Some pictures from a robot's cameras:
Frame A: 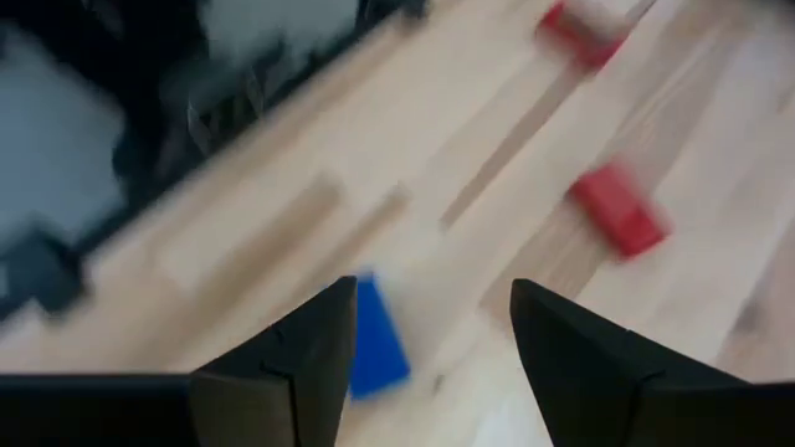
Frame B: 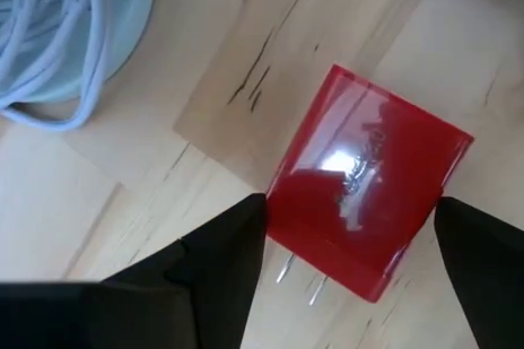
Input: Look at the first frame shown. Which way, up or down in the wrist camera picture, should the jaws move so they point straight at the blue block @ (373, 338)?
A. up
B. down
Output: B.
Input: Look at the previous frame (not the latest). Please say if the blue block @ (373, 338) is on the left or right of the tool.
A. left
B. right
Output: A.
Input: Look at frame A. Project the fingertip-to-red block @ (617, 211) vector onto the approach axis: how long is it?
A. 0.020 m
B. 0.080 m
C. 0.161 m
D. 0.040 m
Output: C.
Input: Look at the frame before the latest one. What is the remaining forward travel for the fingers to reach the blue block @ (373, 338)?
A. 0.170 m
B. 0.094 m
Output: B.
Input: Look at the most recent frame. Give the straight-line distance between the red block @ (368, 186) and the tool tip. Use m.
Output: 0.009 m
